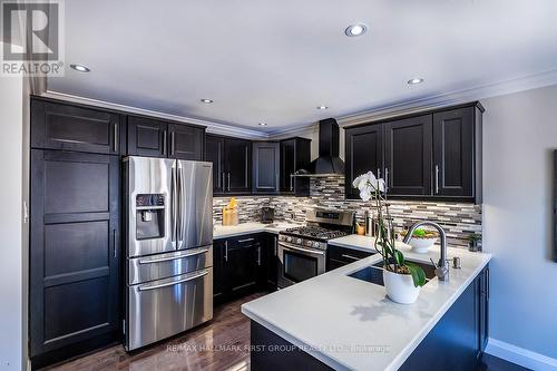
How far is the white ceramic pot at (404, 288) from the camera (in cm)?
138.9
